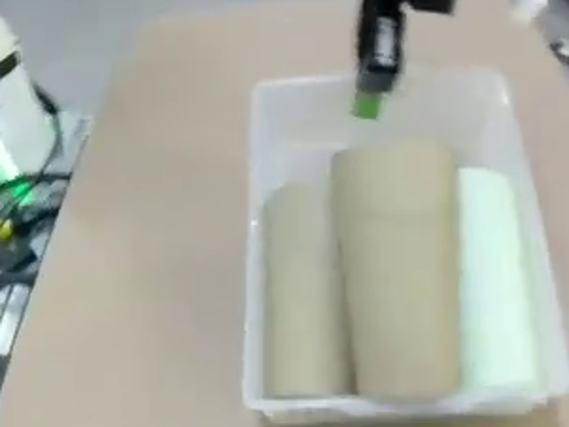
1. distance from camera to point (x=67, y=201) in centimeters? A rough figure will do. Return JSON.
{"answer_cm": 71}
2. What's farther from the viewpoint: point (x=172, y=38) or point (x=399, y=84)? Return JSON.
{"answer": "point (x=172, y=38)"}
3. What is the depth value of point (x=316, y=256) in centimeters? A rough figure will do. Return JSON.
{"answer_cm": 47}
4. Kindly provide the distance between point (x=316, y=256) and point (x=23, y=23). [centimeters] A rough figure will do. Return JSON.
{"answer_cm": 319}
